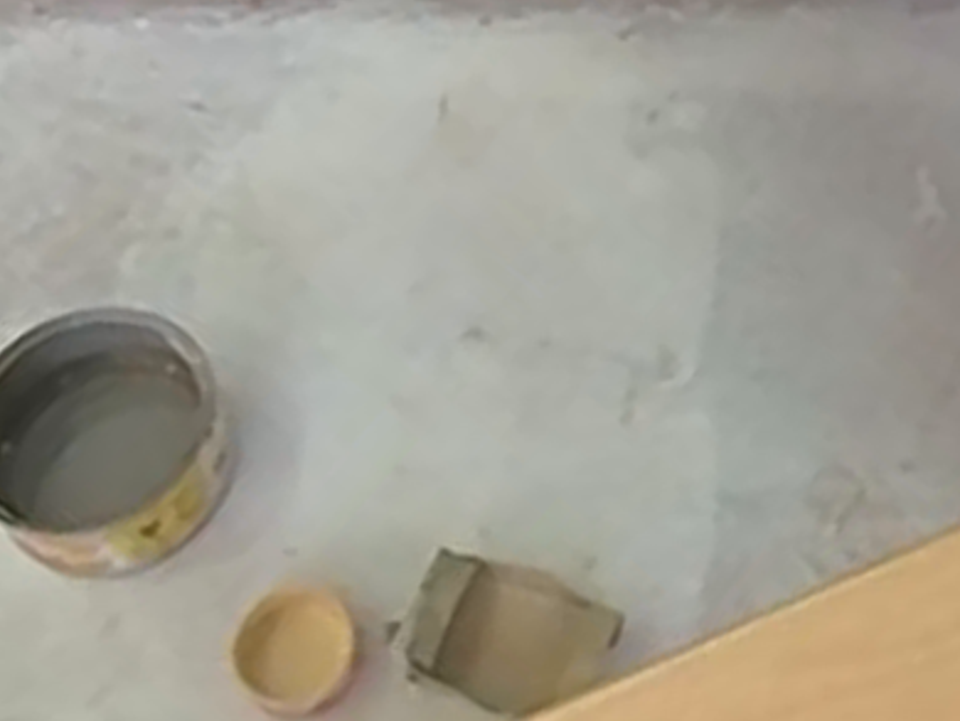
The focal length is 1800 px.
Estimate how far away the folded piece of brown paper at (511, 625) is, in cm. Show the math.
Endpoints: (418, 588), (604, 679)
Real span: about 6.9 cm
Apparent span = sqrt((604 - 418)^2 + (679 - 588)^2) = 207 px
Distance from the camera = focal length * real span / apparent span = 1800 * 6.9 / 207 = 60.0 cm
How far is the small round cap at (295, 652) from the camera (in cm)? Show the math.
Endpoints: (295, 585), (295, 720)
Real span: about 4.4 cm
Apparent span = 720 - 585 = 135 px
Distance from the camera = focal length * real span / apparent span = 1800 * 4.4 / 135 = 58.7 cm
